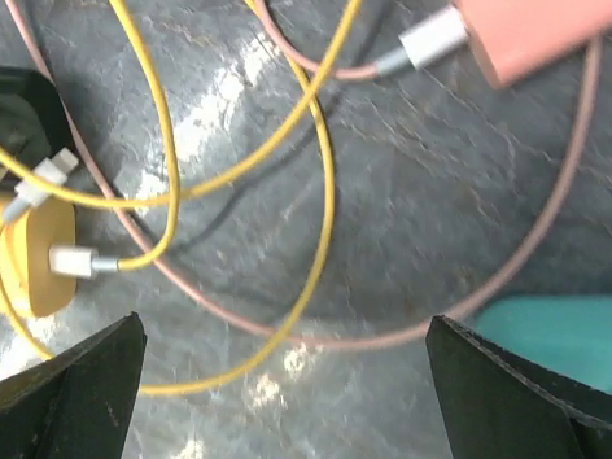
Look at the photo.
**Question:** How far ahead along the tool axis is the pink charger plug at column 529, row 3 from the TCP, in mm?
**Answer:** Close to 46 millimeters.

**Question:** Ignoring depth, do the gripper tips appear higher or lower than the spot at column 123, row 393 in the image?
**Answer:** In the image, the gripper tips appear higher than the spot at column 123, row 393.

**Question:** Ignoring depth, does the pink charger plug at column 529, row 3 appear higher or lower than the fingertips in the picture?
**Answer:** In the picture, the pink charger plug at column 529, row 3 appears higher than the fingertips.

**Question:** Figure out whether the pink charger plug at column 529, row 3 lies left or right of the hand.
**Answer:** Going by the photo, right.

